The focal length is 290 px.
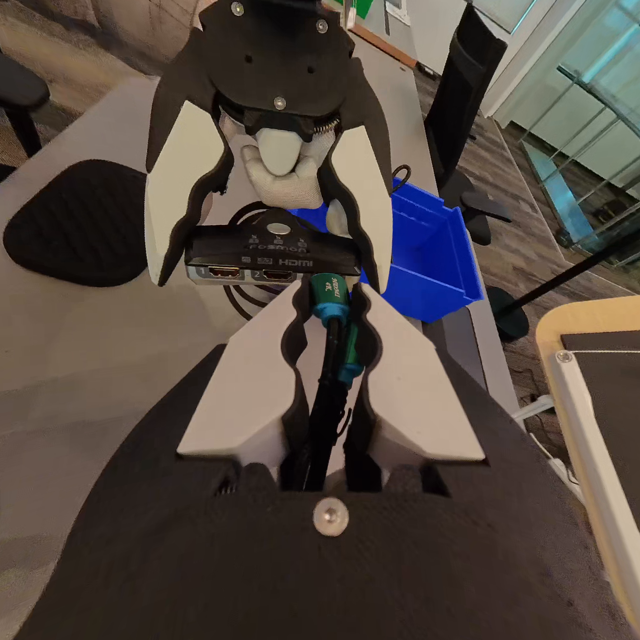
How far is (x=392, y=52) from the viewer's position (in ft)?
4.539

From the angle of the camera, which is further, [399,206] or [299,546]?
[399,206]

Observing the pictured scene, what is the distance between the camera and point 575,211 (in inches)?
128.43

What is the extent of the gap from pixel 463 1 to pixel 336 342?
5426 millimetres

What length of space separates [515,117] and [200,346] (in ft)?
18.834

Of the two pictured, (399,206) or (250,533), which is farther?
(399,206)

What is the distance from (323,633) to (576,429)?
308mm

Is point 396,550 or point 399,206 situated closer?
point 396,550

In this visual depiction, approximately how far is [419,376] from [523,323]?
2089mm

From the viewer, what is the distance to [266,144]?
17.3 centimetres

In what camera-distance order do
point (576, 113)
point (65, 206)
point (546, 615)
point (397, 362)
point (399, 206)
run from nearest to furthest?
point (546, 615), point (397, 362), point (65, 206), point (399, 206), point (576, 113)

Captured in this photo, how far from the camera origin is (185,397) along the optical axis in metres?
0.078

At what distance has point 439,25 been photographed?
3617 mm

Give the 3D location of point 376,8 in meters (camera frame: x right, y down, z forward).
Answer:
(0.314, -1.713, 1.558)

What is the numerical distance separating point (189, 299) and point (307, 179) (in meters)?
0.229

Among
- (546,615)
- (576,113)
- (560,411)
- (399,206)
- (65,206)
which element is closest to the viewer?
(546,615)

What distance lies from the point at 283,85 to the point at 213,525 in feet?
0.590

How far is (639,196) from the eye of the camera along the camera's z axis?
12.861 ft

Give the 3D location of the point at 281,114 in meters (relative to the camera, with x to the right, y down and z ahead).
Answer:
(-0.019, -0.107, 0.150)

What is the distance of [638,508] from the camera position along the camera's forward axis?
210 millimetres

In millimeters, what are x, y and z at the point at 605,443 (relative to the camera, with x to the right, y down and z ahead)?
(241, 104, 236)

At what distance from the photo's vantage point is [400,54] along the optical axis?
1.385 metres

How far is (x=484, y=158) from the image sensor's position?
3.222 metres
